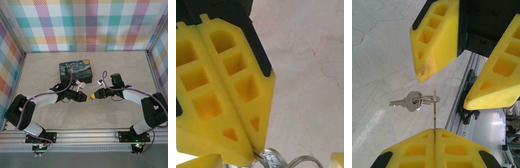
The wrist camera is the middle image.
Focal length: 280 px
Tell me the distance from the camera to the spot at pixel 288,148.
about 29.1 cm
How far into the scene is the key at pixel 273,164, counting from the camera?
about 10.5 cm
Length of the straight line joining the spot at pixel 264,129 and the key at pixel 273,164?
about 2.0 cm
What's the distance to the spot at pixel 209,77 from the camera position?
about 11.7 cm
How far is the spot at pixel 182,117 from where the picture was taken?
about 11.1 cm
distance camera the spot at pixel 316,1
about 30.3 cm
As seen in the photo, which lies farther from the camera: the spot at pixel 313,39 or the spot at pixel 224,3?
the spot at pixel 313,39
